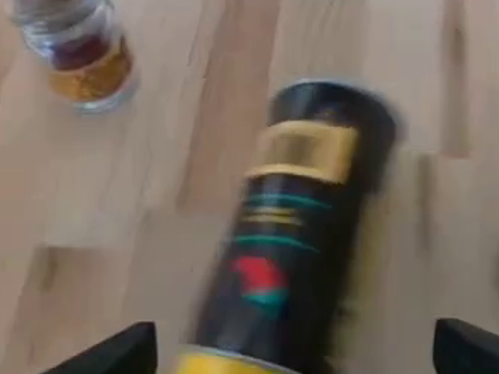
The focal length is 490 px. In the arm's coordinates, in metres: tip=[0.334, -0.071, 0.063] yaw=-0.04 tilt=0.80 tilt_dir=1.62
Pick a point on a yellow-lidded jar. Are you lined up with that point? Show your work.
Yellow-lidded jar: at (278, 254)
Going straight down, the gripper lands at: (290, 368)
Gap right in the picture ≈ -0.002 m
Gap up in the picture ≈ 0.033 m
Picture right, in the arm's axes = (cos(yaw), sin(yaw)) = (cos(-0.04), sin(-0.04)) = (0.999, -0.040)
Picture up, in the arm's axes = (-sin(yaw), cos(yaw)) = (0.040, 0.999)
Move = gap right · picture right + gap up · picture up = -0.002 · (0.999, -0.040) + 0.033 · (0.040, 0.999) = (-0.001, 0.033) m
Target = tip + move = (0.334, -0.071) + (-0.001, 0.033) = (0.333, -0.038) m
Length of the move = √((-0.001)² + 0.033²) = 0.033 m
Lined up (within 0.02 m)? 0.033 ≥ 0.02, so no
